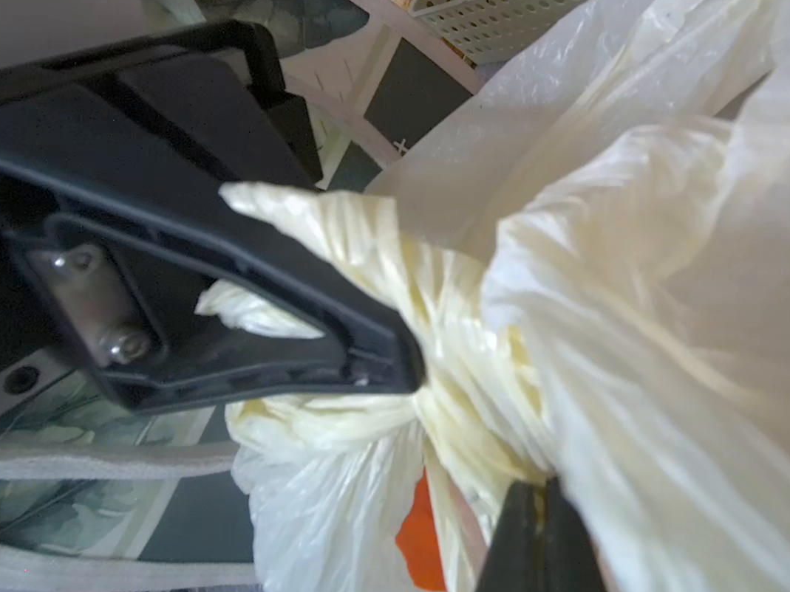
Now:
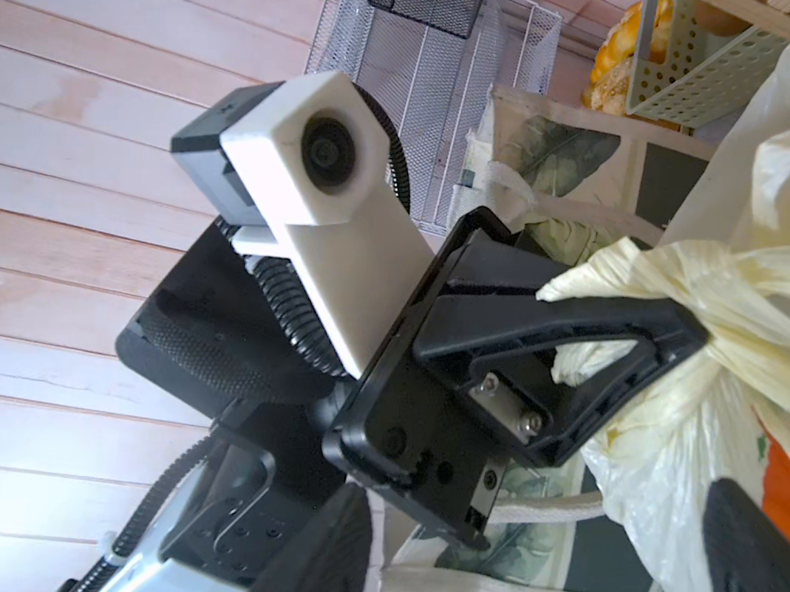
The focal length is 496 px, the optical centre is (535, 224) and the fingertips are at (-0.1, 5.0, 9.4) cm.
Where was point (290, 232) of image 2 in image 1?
out of view
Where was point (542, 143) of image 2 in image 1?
out of view
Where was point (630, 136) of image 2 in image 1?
[382, 20]
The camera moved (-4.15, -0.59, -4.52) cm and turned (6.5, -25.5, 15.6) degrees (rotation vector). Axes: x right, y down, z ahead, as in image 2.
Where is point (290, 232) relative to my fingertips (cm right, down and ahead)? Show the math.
Match in image 1: out of view, so can't triangulate
Depth ≈ 13.3 cm
Right of the camera = (x − centre x) × depth ÷ focal length = (290 − 535) × 13.3 ÷ 496 = -6.6 cm
Down from the camera = (y − centre y) × depth ÷ focal length = (232 − 224) × 13.3 ÷ 496 = 0.2 cm
Offset = (right, down, depth) − fingertips = (-6.6, 0.2, 13.3) − (-0.1, 5.0, 9.4) = (-6.5, -4.8, 3.9) cm
Between the fingers? no
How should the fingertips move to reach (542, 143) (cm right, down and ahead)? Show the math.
Match in image 1: out of view, so can't triangulate
Depth ≈ 31.0 cm
Right of the camera ≈ 0.5 cm
Down from the camera ≈ -4.8 cm
Offset = (right, down, depth) − fingertips = (0.5, -4.8, 31.0) − (-0.1, 5.0, 9.4) = (0.6, -9.8, 21.6) cm
Between the fingers? no
